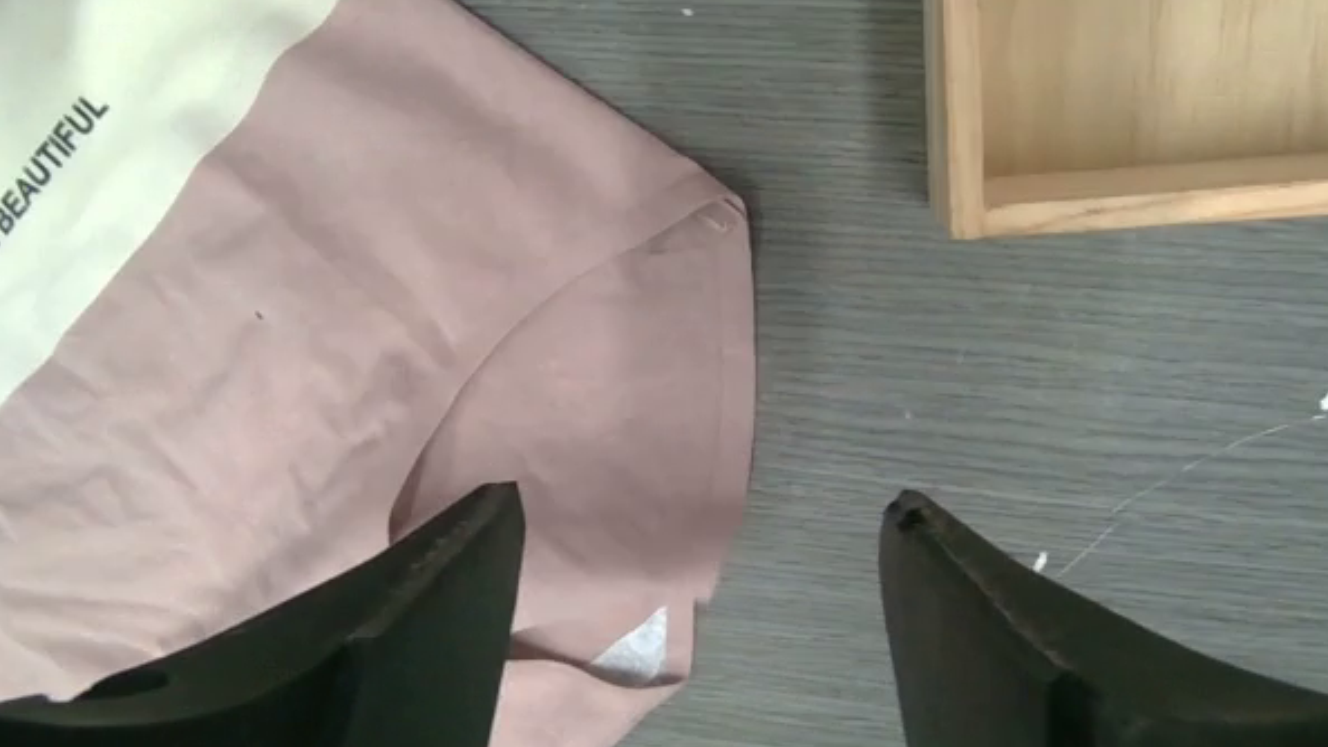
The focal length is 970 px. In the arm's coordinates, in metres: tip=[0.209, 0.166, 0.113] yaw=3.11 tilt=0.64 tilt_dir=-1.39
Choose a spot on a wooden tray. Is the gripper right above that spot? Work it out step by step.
Wooden tray: pixel (1259, 30)
Going straight down, the gripper lands at: (762, 367)
Offset right in the picture: about 0.109 m
Offset up in the picture: about 0.079 m
Picture right, in the arm's axes = (cos(yaw), sin(yaw)) = (cos(3.11), sin(3.11)) = (-1.000, 0.032)
Picture up, in the arm's axes = (-sin(yaw), cos(yaw)) = (-0.032, -1.000)
Move = offset right * picture right + offset up * picture up = 0.109 * (-1.000, 0.032) + 0.079 * (-0.032, -1.000) = (-0.112, -0.076) m
Target = tip + move = (0.209, 0.166) + (-0.112, -0.076) = (0.097, 0.090) m
Length of the move = sqrt((-0.112)^2 + (-0.076)^2) = 0.135 m
Lined up (within 0.02 m)? 0.135 >= 0.02, so no
